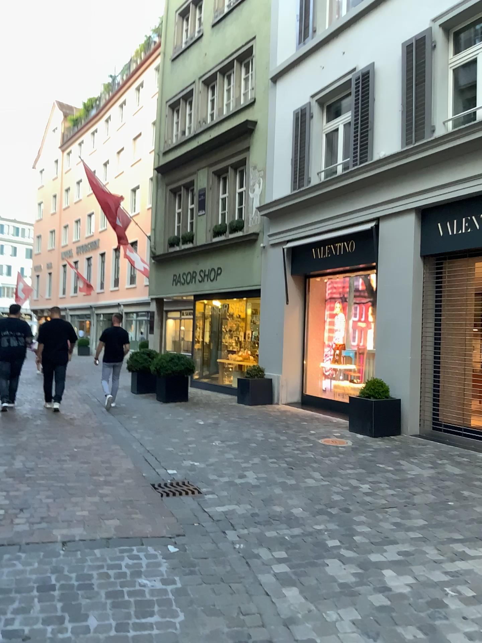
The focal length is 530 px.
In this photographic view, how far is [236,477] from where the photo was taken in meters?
4.88

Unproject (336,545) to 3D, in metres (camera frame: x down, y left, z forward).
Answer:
(1.48, -0.62, 3.42)

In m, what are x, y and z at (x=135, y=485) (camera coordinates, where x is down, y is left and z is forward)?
(1.45, 0.89, 4.55)

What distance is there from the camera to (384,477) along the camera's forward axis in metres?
4.94

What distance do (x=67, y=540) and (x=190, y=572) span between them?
857mm

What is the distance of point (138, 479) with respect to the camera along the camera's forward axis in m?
4.71

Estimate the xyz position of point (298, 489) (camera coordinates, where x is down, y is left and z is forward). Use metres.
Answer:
(1.49, -0.50, 4.55)

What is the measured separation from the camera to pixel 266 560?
3164 millimetres

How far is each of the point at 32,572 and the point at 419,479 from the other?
3447mm

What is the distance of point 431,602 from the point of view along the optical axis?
2.72 meters

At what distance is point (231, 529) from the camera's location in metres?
3.63

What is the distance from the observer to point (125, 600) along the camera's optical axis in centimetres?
259

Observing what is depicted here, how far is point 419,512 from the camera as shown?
13.4 feet

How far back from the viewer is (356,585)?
2.89 meters
